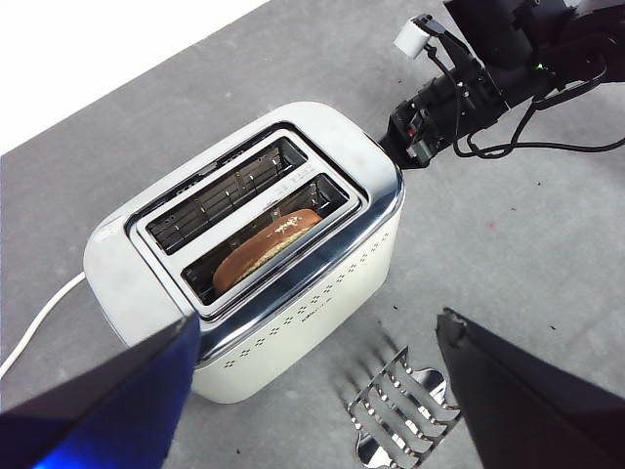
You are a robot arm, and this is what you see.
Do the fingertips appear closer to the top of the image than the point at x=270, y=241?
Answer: No.
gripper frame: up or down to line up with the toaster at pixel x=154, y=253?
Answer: It's down.
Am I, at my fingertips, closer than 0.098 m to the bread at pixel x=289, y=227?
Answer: no
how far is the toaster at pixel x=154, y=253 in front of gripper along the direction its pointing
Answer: 19.9 cm or so.
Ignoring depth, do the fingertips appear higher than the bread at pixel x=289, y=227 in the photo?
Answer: No.
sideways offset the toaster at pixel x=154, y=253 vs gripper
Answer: 12.7 cm left.
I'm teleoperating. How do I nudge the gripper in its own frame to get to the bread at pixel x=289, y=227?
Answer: Move the gripper 2.4 cm left, 4.3 cm down and 21.0 cm forward.
